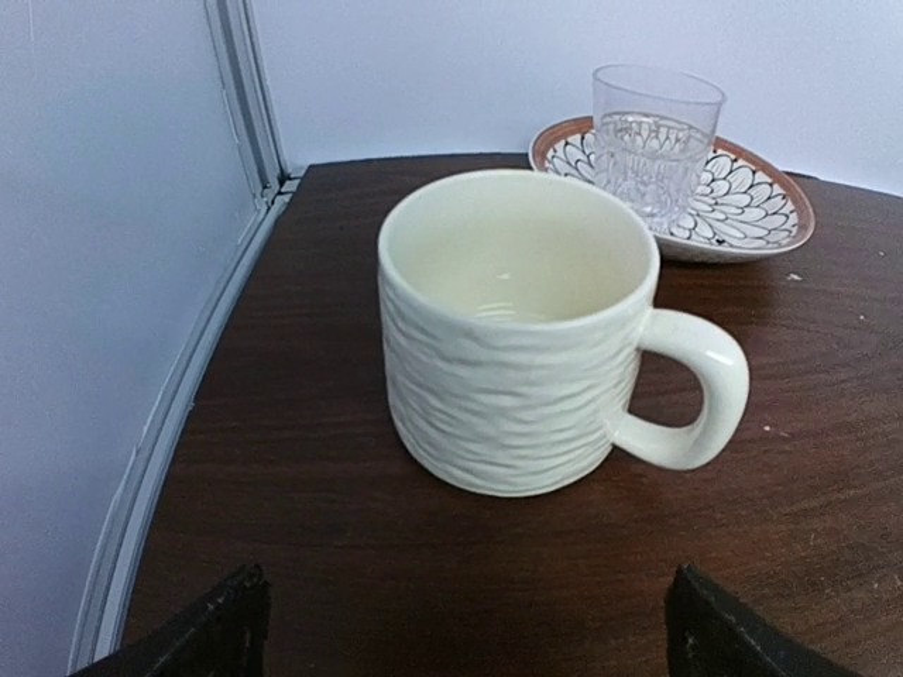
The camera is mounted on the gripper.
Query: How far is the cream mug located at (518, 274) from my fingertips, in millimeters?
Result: 133 mm
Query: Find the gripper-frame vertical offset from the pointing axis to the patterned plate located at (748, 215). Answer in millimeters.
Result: up 56 mm
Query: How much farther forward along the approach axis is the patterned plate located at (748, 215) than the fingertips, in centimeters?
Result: 25.4 cm
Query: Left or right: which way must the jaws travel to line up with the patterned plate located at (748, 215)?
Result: right
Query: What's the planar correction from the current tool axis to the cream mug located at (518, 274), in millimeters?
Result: right 20 mm, up 36 mm
